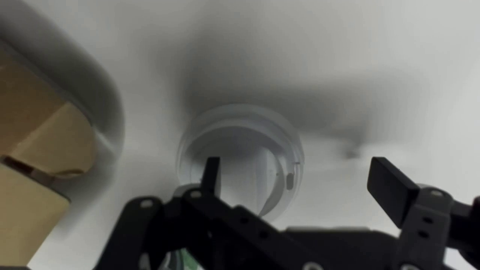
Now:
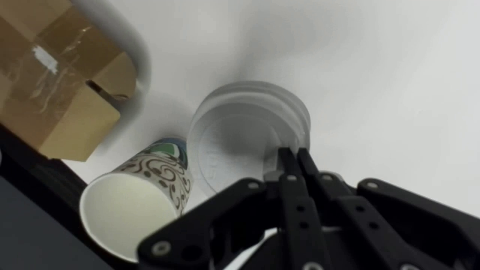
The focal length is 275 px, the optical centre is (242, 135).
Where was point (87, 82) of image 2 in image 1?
[5, 161]
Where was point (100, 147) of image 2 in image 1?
[55, 233]
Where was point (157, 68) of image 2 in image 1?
[133, 118]
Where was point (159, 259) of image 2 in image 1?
on the gripper
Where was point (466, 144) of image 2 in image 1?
out of view
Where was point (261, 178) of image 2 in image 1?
moved
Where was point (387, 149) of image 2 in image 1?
out of view
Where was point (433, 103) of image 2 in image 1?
out of view
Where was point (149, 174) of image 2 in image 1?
out of view
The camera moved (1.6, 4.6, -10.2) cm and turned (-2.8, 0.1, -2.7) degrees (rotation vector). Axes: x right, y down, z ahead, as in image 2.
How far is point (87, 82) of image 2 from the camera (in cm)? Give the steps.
Match in image 1: (5, 161)
Lens distortion: small
Corrected for the turn = (5, 161) rotated by (2.8, -0.1, 2.7) degrees = (4, 136)
Shift in x = 4 − 87 = -83 px
Pixels from centre = 4 − 242 = -238 px
Depth = (focal length × move right − pixels from centre × move ahead) ÷ shift = (275 × 1.6 − (-238) × (-10.2)) ÷ (-83) = (440 − 2427.6) ÷ (-83) = -1987.6 ÷ (-83) = 23.9 cm
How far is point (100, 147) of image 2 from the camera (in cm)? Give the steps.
Match in image 1: (55, 233)
Lens distortion: small
Corrected for the turn = (55, 233) rotated by (2.8, -0.1, 2.7) degrees = (53, 209)
Shift in y = 209 − 147 = 62 px
Pixels from centre = 209 − 135 = 74 px
Depth = (focal length × move down − pixels from centre × move ahead) ÷ shift = (275 × 4.6 − 74 × (-10.2)) ÷ 62 = (1265 − (-754.8)) ÷ 62 = 2019.8 ÷ 62 = 32.6 cm
